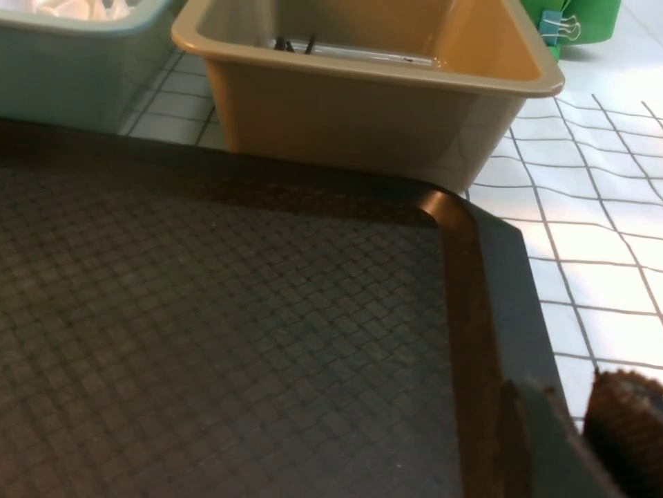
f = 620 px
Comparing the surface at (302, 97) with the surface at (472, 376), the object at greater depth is the surface at (302, 97).
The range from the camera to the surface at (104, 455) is 24.0 centimetres.
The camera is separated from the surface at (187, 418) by 25.6 centimetres.
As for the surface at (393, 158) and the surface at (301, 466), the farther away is the surface at (393, 158).
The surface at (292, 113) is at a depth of 37.5 centimetres.
